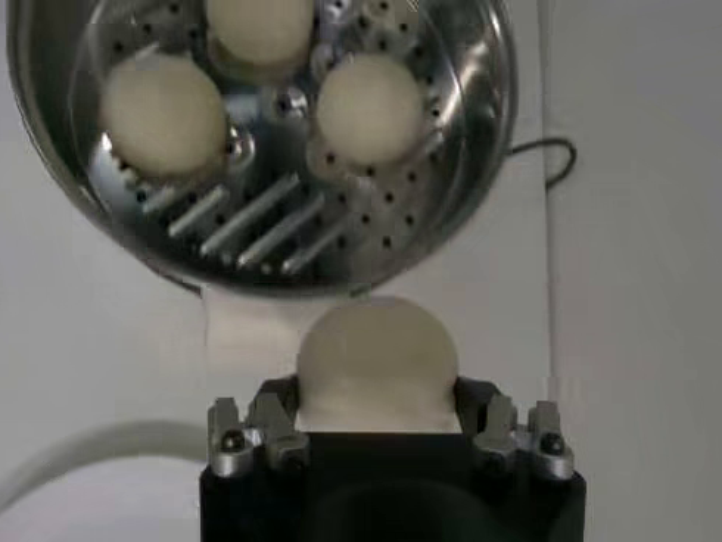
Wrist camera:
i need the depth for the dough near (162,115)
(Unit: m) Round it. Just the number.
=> 0.29
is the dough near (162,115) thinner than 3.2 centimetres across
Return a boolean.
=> false
